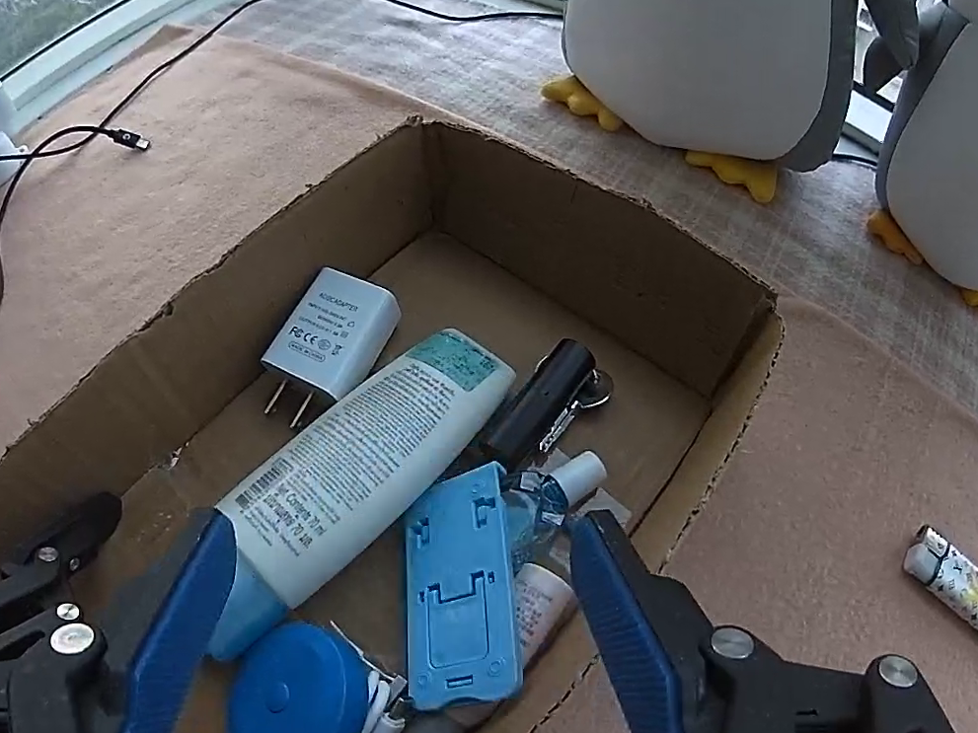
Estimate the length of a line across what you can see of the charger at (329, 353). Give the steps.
Physical size: about 3.8 cm
Edge pixels: (285, 323), (364, 377)
Size in the image = sqrt((364 - 285)^2 + (377 - 323)^2) = 96 px
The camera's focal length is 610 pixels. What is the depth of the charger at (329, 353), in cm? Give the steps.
Depth = focal length * physical size / size in the image = 610 * 3.8 / 96 = 24.1 cm
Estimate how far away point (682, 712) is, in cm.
6.3
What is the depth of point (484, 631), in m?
0.163
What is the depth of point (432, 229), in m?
0.283
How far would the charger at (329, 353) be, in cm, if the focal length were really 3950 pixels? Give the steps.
Depth = focal length * physical size / size in the image = 3950 * 3.8 / 96 = 156.4 cm
